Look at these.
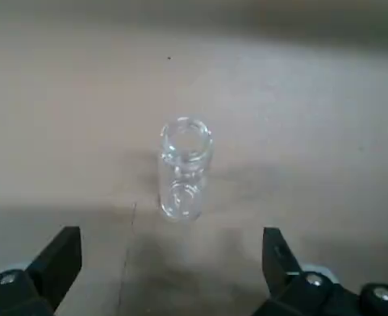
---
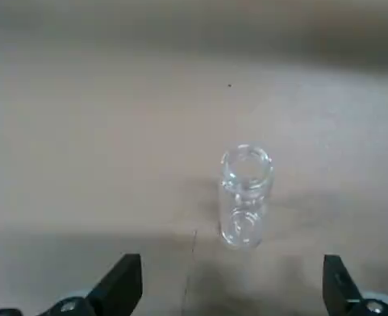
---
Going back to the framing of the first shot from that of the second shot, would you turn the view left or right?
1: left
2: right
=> 2
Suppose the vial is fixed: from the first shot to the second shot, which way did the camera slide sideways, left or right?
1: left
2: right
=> 1
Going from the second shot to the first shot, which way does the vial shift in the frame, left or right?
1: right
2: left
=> 2
